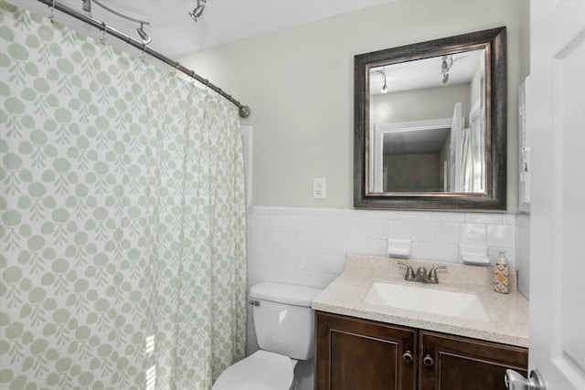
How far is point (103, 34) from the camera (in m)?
1.15
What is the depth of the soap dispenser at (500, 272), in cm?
137.4
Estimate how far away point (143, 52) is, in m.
1.33
